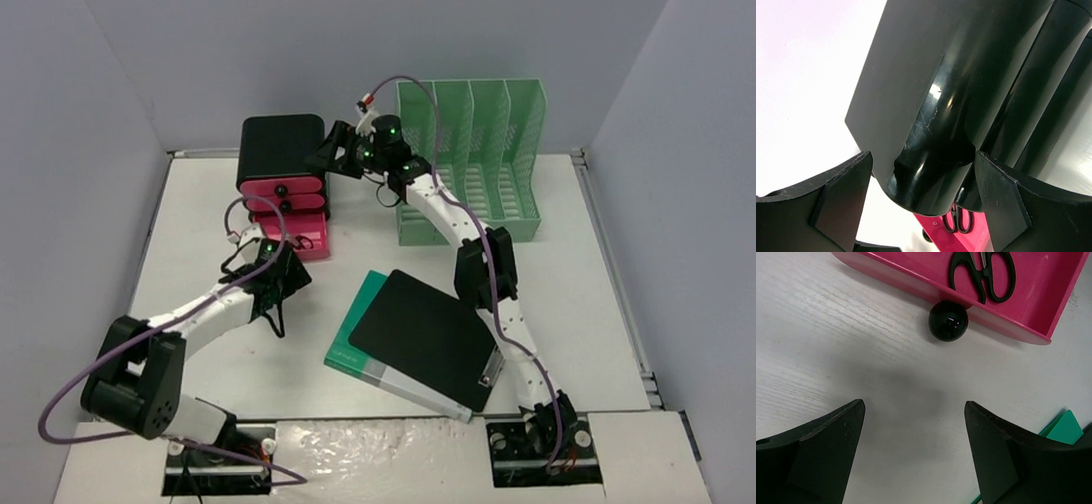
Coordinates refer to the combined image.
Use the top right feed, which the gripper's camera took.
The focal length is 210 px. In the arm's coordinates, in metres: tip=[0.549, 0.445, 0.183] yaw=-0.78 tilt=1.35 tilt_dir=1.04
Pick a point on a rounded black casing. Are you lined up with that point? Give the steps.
Rounded black casing: pixel (928, 94)
Going straight down, the gripper lands at: (922, 154)
Error right in the picture ≈ 0.027 m
Error up in the picture ≈ 0.031 m
Picture right, in the arm's axes = (cos(yaw), sin(yaw)) = (cos(-0.78), sin(-0.78)) = (0.711, -0.703)
Picture up, in the arm's axes = (-sin(yaw), cos(yaw)) = (0.703, 0.711)
Move = error right × picture right + error up × picture up = 0.027 × (0.711, -0.703) + 0.031 × (0.703, 0.711) = (0.041, 0.003) m
Target = tip + move = (0.549, 0.445) + (0.041, 0.003) = (0.590, 0.448) m
Length of the move = √(0.041² + 0.003²) = 0.041 m
Lined up (within 0.02 m)? 0.041 ≥ 0.02, so no
